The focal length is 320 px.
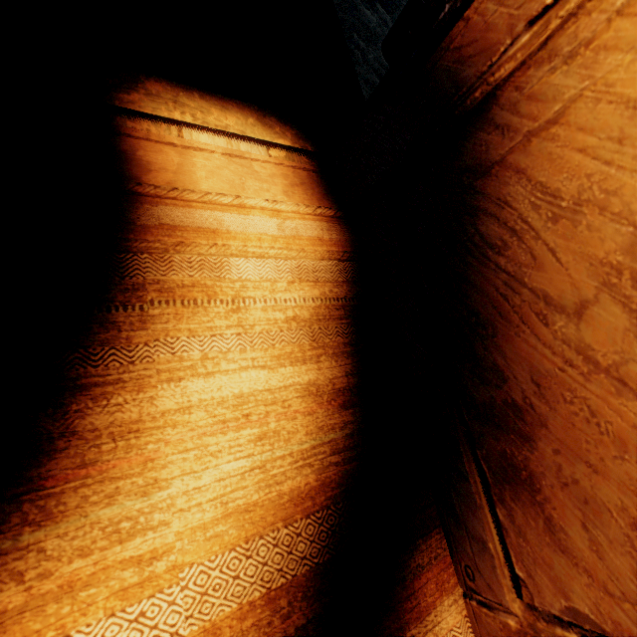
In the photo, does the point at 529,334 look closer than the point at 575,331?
No

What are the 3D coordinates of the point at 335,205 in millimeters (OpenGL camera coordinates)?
(60, 390, -1099)

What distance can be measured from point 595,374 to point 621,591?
375mm

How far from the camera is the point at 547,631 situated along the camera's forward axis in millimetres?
662

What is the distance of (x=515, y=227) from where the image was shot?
2.13ft

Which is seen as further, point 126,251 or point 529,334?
point 126,251

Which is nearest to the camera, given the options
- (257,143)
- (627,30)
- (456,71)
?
(627,30)

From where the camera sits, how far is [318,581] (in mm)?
674

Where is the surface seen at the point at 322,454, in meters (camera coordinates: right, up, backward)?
(0.01, -0.33, -0.77)

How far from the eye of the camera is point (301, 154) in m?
1.08

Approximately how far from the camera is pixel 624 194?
51cm

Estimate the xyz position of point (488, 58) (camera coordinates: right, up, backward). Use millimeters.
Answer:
(356, 546, -668)

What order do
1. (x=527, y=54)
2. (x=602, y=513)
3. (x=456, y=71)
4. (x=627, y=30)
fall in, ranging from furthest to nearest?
(x=456, y=71)
(x=527, y=54)
(x=602, y=513)
(x=627, y=30)

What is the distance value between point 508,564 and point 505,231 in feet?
2.47

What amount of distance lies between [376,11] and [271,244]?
4.56 metres

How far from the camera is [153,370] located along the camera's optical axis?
0.65 metres

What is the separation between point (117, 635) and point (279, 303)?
67 centimetres

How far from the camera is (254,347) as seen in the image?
2.51 feet

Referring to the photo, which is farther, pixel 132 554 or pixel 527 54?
pixel 527 54

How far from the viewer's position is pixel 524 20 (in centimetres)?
61

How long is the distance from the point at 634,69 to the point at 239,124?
33.9 inches

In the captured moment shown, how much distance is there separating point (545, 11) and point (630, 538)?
3.08ft

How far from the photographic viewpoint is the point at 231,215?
0.85 metres
